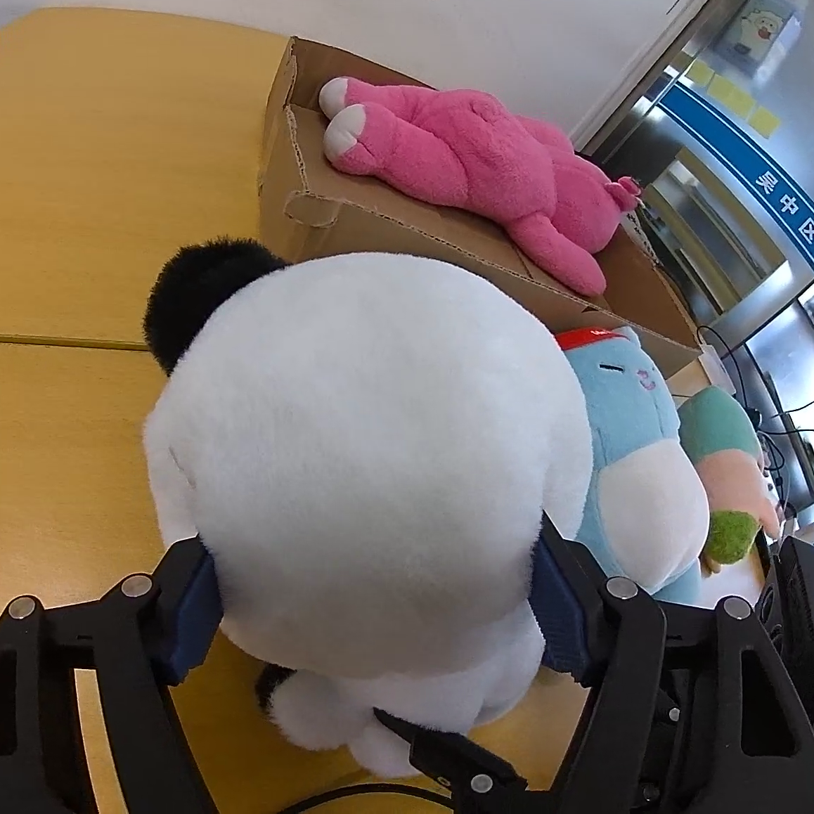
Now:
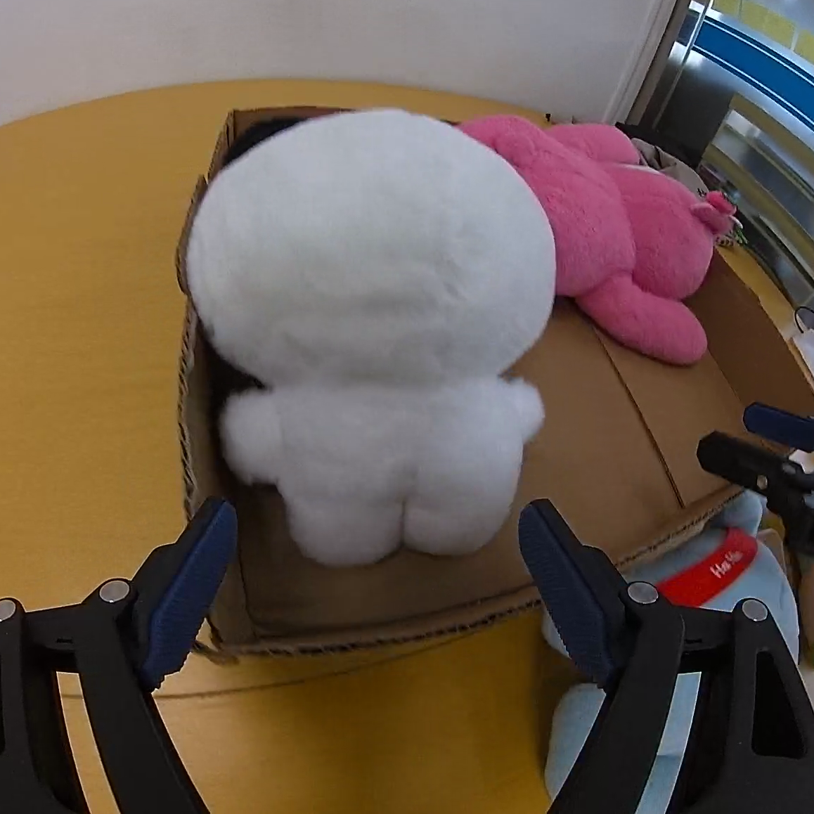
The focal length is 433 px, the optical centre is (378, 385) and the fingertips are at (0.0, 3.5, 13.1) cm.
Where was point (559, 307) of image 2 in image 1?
[492, 230]
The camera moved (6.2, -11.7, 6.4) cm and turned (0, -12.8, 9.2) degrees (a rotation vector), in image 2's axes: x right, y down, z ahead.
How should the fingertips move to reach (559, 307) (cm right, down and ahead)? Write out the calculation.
Same point in image 1: (492, 230)
Lens distortion: too large to triangulate
Depth by eye: about 31.9 cm
Right of the camera: about 14.4 cm
Down from the camera: about -6.2 cm
From the fingertips = (right, down, depth) - fingertips = (14.4, -6.2, 31.9) - (0.0, 3.5, 13.1) = (14.4, -9.7, 18.8) cm
If I closed now, would that point be between the fingertips? no
